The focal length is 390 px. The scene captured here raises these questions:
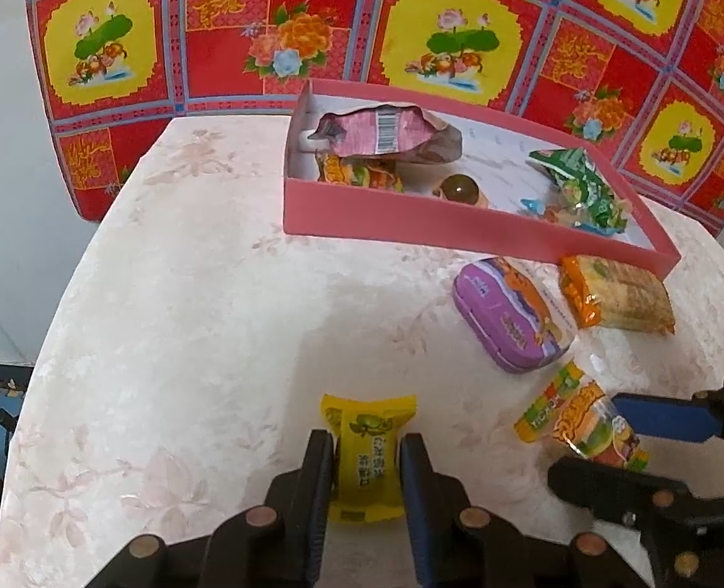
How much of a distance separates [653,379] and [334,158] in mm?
225

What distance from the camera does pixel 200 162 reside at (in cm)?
23.0

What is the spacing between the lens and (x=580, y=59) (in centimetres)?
26.3

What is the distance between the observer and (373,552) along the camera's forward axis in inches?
4.09

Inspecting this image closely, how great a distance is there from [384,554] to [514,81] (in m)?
0.357

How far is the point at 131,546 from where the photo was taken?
0.057 m

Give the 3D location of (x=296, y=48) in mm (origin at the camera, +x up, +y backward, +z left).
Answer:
(197, -259, 51)

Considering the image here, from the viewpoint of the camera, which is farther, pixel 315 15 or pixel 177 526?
pixel 315 15

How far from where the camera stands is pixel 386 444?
0.376 ft

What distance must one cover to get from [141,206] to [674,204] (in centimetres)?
57.7

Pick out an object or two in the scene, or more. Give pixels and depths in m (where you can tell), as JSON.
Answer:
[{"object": "pink box", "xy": [441, 229], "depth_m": 0.196}, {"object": "table", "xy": [189, 323], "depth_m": 0.150}, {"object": "gummy packet", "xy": [580, 418], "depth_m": 0.125}, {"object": "red patterned cloth", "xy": [347, 9]}, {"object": "yellow snack packet", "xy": [369, 456], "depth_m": 0.112}]

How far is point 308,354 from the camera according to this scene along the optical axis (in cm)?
15.0

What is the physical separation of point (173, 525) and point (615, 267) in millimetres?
257

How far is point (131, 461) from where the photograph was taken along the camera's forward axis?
10.8cm

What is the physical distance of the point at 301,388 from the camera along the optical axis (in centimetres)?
14.0

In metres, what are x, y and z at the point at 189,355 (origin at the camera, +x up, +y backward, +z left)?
(-0.023, -0.140, 0.068)

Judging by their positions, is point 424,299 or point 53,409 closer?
point 53,409

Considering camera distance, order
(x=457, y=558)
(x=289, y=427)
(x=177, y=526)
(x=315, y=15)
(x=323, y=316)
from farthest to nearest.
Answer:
(x=315, y=15), (x=323, y=316), (x=289, y=427), (x=177, y=526), (x=457, y=558)
